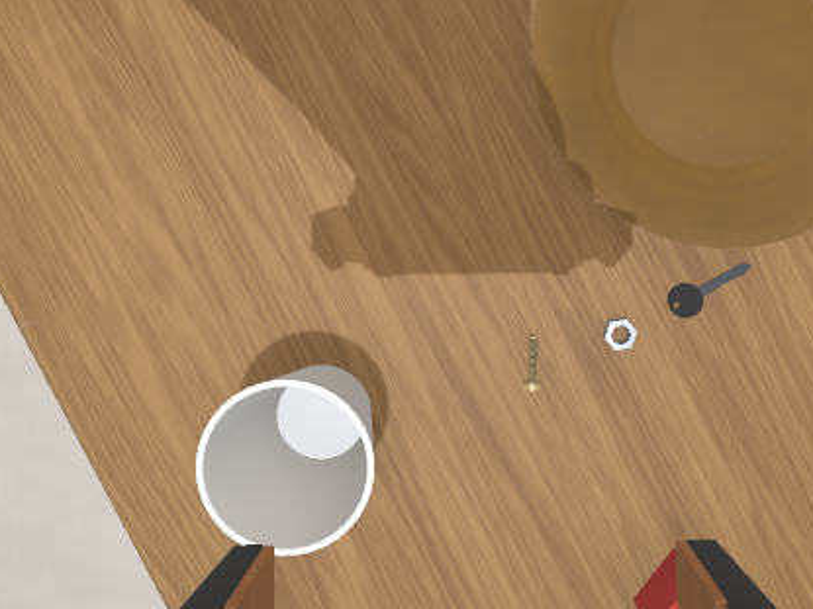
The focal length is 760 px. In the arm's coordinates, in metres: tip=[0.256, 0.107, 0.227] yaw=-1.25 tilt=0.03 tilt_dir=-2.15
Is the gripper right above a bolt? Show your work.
Bolt: pixel (531, 378)
Spot straight below the gripper: (463, 322)
Gap right in the picture ≈ 0.038 m
Gap up in the picture ≈ -0.032 m
Picture right, in the arm's axes = (cos(yaw), sin(yaw)) = (cos(-1.25), sin(-1.25)) = (0.315, -0.949)
Picture up, in the arm's axes = (-sin(yaw), cos(yaw)) = (0.949, 0.315)
Move = gap right * picture right + gap up * picture up = 0.038 * (0.315, -0.949) + (-0.032) * (0.949, 0.315) = (-0.018, -0.046) m
Goal = tip + move = (0.256, 0.107) + (-0.018, -0.046) = (0.238, 0.061) m
Length of the move = sqrt((-0.018)^2 + (-0.046)^2) = 0.049 m
Lined up (within 0.02 m)? 0.049 >= 0.02, so no
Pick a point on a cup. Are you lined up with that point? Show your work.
Cup: pixel (288, 461)
Spot straight below the gripper: (463, 322)
Gap right in the picture ≈ -0.097 m
Gap up in the picture ≈ -0.072 m
Picture right, in the arm's axes = (cos(yaw), sin(yaw)) = (cos(-1.25), sin(-1.25)) = (0.315, -0.949)
Picture up, in the arm's axes = (-sin(yaw), cos(yaw)) = (0.949, 0.315)
Move = gap right * picture right + gap up * picture up = -0.097 * (0.315, -0.949) + (-0.072) * (0.949, 0.315) = (-0.099, 0.069) m
Goal = tip + move = (0.256, 0.107) + (-0.099, 0.069) = (0.157, 0.176) m
Length of the move = sqrt((-0.099)^2 + 0.069^2) = 0.121 m
Lined up (within 0.02 m)? 0.121 >= 0.02, so no
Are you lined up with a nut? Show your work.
Nut: pixel (625, 341)
Spot straight below the gripper: (463, 322)
Gap right in the picture ≈ 0.091 m
Gap up in the picture ≈ -0.011 m
Picture right, in the arm's axes = (cos(yaw), sin(yaw)) = (cos(-1.25), sin(-1.25)) = (0.315, -0.949)
Picture up, in the arm's axes = (-sin(yaw), cos(yaw)) = (0.949, 0.315)
Move = gap right * picture right + gap up * picture up = 0.091 * (0.315, -0.949) + (-0.011) * (0.949, 0.315) = (0.018, -0.090) m
Goal = tip + move = (0.256, 0.107) + (0.018, -0.090) = (0.274, 0.017) m
Length of the move = sqrt(0.018^2 + (-0.090)^2) = 0.092 m
Lined up (within 0.02 m)? 0.092 >= 0.02, so no
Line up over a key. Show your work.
Key: pixel (696, 294)
Spot straight below the gripper: (463, 322)
Gap right in the picture ≈ 0.132 m
Gap up in the picture ≈ 0.014 m
Picture right, in the arm's axes = (cos(yaw), sin(yaw)) = (cos(-1.25), sin(-1.25)) = (0.315, -0.949)
Picture up, in the arm's axes = (-sin(yaw), cos(yaw)) = (0.949, 0.315)
Move = gap right * picture right + gap up * picture up = 0.132 * (0.315, -0.949) + 0.014 * (0.949, 0.315) = (0.055, -0.121) m
Goal = tip + move = (0.256, 0.107) + (0.055, -0.121) = (0.311, -0.014) m
Length of the move = sqrt(0.055^2 + (-0.121)^2) = 0.133 m
Lined up to begin with (within 0.02 m)? 0.133 >= 0.02, so no
